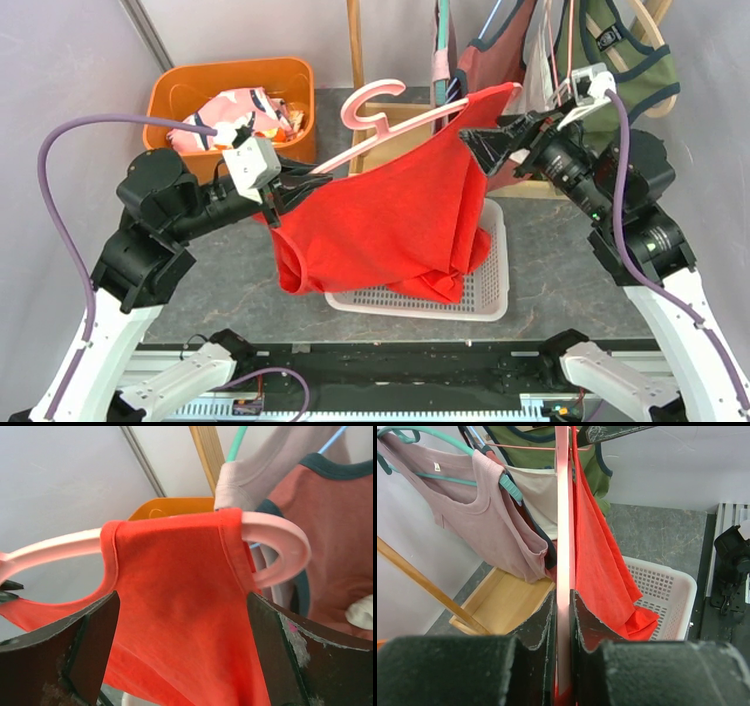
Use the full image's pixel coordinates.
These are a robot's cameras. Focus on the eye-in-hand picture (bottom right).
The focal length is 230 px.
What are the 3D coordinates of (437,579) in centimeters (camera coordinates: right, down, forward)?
(-41.2, 4.1, 72.1)

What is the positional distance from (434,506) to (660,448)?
2.199ft

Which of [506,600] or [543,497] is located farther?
[506,600]

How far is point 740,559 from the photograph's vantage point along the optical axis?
483 mm

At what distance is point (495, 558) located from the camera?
0.59 metres

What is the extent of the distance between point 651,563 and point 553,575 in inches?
9.56

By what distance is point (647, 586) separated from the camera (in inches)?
22.90

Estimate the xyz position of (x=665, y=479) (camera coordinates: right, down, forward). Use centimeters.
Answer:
(33.9, -29.7, 77.7)

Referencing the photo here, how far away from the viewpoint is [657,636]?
54.1 cm

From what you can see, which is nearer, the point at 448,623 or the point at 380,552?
the point at 380,552

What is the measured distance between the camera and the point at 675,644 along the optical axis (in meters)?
0.03

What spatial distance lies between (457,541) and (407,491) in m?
0.20

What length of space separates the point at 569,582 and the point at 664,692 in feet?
0.33

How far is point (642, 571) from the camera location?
0.56 m

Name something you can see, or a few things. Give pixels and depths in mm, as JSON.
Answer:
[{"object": "pink bar", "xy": [562, 542], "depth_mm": 138}, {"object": "wooden tray", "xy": [503, 600], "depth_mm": 707}]

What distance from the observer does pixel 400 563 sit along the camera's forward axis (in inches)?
14.76

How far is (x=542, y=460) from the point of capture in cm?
62.3
